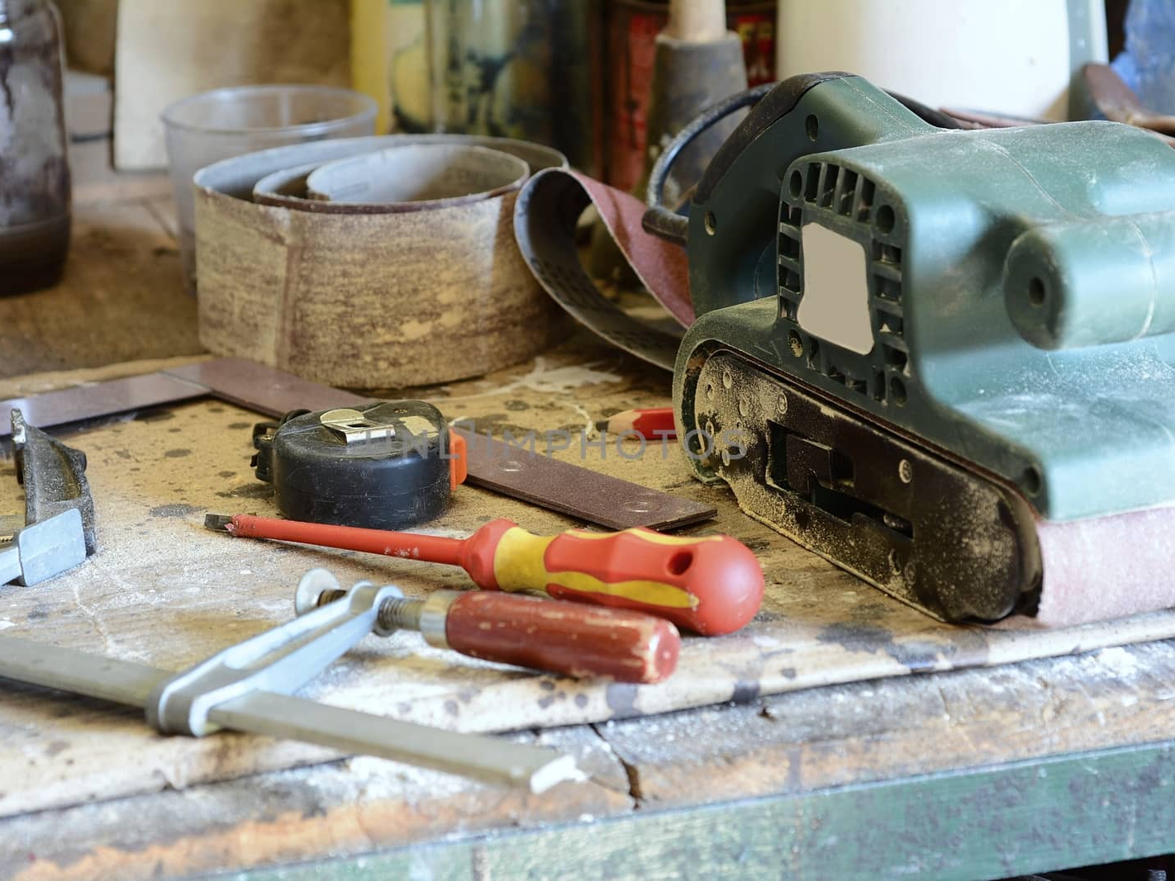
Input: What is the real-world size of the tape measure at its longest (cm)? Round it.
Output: 7
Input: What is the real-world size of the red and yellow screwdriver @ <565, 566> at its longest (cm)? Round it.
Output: 17
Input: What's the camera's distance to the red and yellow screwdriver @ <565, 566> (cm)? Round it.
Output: 63
